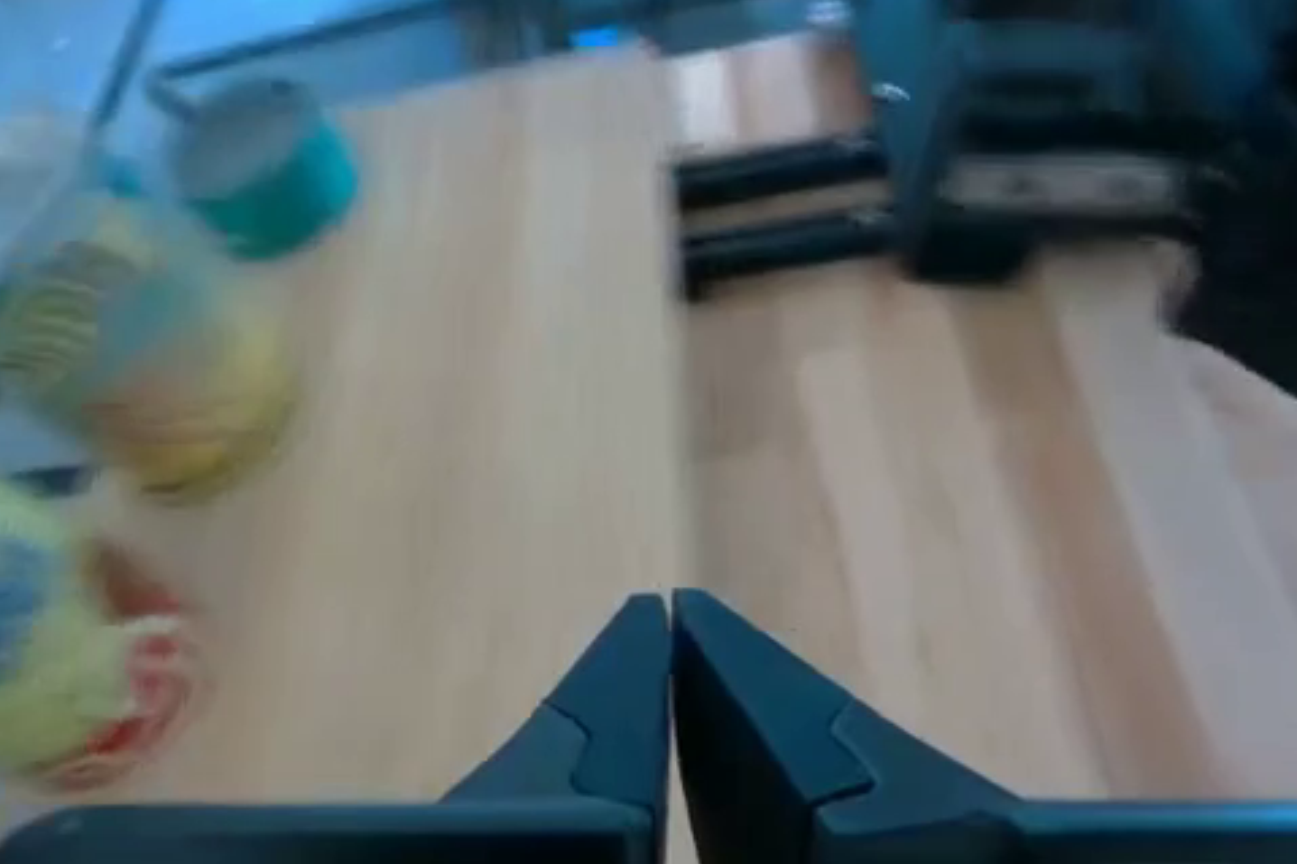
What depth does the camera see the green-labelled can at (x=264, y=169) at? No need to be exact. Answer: 286 mm
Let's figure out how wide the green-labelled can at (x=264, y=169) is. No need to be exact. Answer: 55 mm
